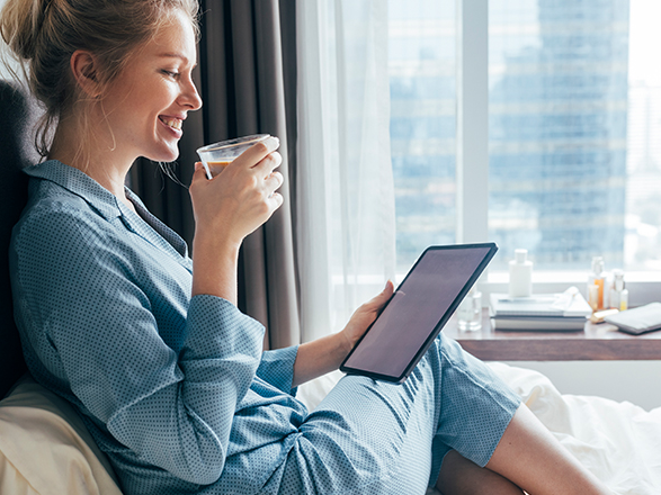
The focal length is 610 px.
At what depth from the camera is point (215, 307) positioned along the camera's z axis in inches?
32.5

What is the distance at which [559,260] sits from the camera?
2318 millimetres

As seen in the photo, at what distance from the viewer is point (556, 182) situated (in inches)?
88.9

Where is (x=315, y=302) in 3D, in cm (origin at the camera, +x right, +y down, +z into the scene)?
(-5, 18, 203)

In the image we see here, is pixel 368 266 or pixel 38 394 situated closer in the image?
pixel 38 394

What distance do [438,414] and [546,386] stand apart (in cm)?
40

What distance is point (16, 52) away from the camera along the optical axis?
1052mm

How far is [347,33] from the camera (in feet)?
6.38

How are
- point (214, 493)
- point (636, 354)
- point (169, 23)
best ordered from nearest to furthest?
1. point (214, 493)
2. point (169, 23)
3. point (636, 354)

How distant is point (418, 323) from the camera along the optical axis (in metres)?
1.06

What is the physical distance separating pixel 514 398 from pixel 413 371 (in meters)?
0.18

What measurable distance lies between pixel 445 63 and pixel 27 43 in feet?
4.55

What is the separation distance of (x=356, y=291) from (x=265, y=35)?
0.86 m

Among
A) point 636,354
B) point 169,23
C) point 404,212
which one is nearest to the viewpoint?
point 169,23

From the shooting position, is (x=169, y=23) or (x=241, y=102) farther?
(x=241, y=102)

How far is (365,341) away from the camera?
116 centimetres

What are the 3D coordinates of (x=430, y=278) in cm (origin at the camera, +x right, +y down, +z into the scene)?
(18, 6, 114)

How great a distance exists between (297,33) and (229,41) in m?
0.21

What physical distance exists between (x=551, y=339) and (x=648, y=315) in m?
0.35

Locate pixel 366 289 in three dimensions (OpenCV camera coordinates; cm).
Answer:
(12, 14, 204)

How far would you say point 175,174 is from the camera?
1.91m

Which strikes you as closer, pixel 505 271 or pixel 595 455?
pixel 595 455

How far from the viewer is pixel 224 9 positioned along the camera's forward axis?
187 centimetres
